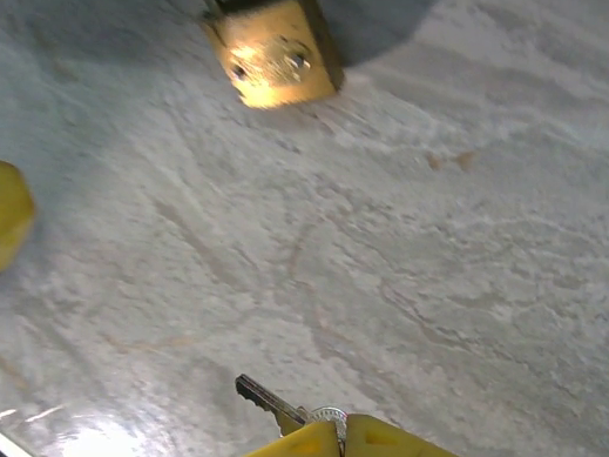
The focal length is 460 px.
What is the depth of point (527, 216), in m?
0.107
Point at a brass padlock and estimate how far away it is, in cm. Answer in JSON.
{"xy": [272, 42], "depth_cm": 10.8}
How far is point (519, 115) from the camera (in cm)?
10.5
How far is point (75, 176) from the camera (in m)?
0.175
